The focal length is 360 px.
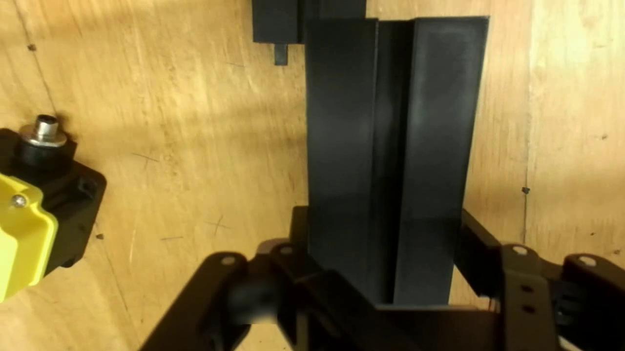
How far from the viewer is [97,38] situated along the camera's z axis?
0.223 m

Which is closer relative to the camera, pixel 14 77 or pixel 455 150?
pixel 455 150

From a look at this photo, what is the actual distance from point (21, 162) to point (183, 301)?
0.197 m

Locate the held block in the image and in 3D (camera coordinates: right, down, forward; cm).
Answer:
[342,121], at (1.0, -2.1, 13.2)

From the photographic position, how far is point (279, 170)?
0.243 metres

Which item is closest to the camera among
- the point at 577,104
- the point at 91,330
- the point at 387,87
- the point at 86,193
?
the point at 387,87

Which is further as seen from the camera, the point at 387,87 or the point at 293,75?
the point at 293,75

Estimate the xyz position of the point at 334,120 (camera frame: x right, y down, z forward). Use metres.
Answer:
(0.007, -0.021, 0.132)

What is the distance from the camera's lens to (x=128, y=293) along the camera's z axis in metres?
0.283

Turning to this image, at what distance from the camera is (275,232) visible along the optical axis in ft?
0.849

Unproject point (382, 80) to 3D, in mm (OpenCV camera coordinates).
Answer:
(26, -37, 135)

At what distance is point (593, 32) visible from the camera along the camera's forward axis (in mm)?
204

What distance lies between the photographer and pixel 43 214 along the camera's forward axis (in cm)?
21.3

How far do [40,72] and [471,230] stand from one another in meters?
0.271

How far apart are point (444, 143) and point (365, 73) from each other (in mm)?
40

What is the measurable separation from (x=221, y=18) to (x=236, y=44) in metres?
0.017

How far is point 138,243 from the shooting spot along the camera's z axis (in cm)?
26.8

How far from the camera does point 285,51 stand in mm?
216
